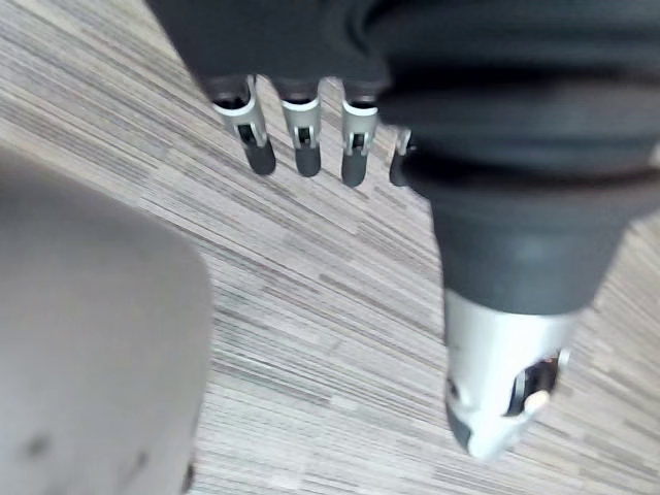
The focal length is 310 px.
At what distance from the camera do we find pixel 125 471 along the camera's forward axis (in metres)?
0.149

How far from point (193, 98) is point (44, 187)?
1.529 ft

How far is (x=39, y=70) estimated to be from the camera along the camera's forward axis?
44.6 centimetres

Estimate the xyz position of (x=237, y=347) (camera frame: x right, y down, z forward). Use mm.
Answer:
(-163, 147, 510)

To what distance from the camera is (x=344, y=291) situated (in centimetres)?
61.5

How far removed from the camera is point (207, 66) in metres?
0.082

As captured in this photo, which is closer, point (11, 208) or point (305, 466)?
point (11, 208)

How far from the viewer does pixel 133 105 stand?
19.46 inches

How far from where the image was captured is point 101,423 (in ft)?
0.460

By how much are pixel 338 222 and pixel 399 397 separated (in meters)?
0.379

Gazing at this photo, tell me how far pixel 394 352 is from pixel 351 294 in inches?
6.11

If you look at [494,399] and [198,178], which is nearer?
[494,399]

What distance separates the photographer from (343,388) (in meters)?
0.584

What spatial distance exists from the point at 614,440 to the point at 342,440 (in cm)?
94.2

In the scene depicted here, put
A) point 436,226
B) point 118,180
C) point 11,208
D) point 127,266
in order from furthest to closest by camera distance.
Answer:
point 118,180, point 127,266, point 11,208, point 436,226

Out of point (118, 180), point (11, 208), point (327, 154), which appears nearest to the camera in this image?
point (11, 208)

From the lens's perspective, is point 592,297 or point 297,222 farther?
point 297,222

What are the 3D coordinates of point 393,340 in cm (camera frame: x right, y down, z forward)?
(11.7, 17.4, 64.8)

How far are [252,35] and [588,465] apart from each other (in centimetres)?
125.3

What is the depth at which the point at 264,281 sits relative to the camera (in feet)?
1.793

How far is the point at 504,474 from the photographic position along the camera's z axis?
728mm

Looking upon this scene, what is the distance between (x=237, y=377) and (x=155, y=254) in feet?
1.239

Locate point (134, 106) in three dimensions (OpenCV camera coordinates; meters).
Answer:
(-0.321, -0.239, 0.494)
